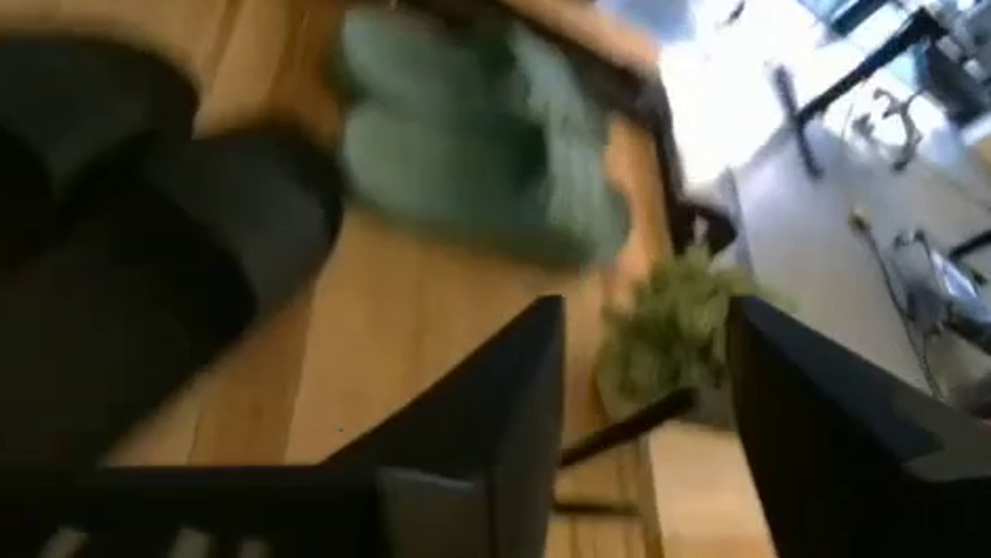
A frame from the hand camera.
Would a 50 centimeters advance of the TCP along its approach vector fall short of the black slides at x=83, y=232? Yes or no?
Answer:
no
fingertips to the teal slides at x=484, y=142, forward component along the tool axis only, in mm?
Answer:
420 millimeters.
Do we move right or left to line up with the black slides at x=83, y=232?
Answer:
That's left.
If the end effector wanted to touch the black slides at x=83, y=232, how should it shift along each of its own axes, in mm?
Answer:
Move the gripper 247 millimeters left, 66 millimeters down and 194 millimeters forward.
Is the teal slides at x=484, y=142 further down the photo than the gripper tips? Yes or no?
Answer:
No.
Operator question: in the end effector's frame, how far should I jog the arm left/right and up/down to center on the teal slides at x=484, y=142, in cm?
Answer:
The in-plane displacement from the gripper axis to the teal slides at x=484, y=142 amounts to 9.3 centimeters left and 8.3 centimeters down.
